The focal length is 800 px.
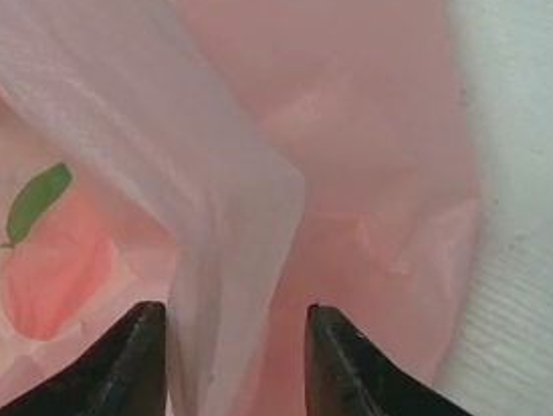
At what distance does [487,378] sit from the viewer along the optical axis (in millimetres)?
287

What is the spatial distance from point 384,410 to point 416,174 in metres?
0.218

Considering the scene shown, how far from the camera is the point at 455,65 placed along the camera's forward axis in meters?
0.320

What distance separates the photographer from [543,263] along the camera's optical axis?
0.293 metres

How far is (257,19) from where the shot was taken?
12.55 inches

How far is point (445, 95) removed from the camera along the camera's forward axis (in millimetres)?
313

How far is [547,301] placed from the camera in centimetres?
28.9

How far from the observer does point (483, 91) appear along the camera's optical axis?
314 mm

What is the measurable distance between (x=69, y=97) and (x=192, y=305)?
4.8 cm

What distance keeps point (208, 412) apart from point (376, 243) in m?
0.157

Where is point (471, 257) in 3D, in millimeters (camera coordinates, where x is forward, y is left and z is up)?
(298, -72, -18)

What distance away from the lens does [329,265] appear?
29.8cm

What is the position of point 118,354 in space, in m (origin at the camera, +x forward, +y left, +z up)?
(0.111, 0.022, -0.021)

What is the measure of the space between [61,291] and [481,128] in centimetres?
17.9

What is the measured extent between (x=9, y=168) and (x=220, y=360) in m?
0.223

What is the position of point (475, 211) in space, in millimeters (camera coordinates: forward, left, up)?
(299, -73, -1)

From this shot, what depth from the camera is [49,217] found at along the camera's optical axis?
332mm
